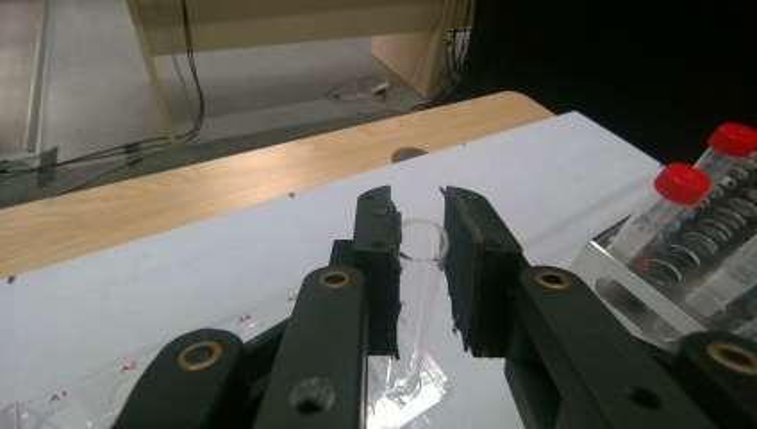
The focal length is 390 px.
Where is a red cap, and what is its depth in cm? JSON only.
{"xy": [682, 183], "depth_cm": 18.8}
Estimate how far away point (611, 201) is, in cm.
38.6
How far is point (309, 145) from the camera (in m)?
0.433
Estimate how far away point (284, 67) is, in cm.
205.2
